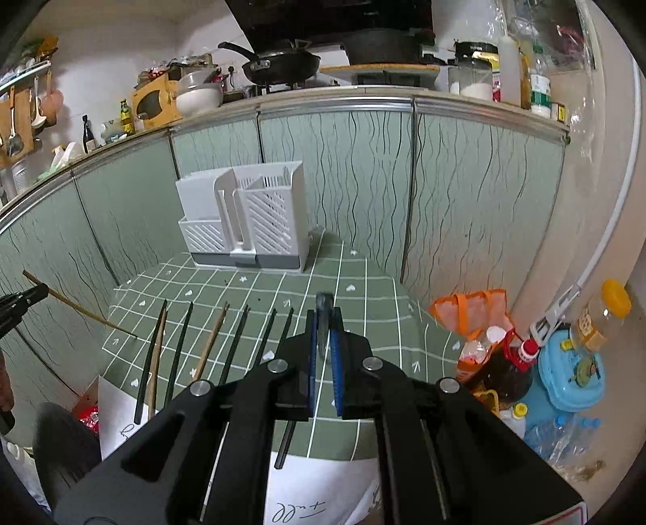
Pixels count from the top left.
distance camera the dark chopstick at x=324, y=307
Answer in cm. The dark chopstick at x=324, y=307 sits about 11 cm away.
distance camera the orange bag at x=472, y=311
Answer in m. It's roughly 0.57 m from the lens.
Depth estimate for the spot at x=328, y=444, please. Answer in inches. I'd estimate 8 in.
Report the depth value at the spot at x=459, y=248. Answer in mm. It's roughly 635 mm from the lens.
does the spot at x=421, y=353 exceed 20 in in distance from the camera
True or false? False
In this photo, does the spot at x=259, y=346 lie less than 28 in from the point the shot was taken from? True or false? True
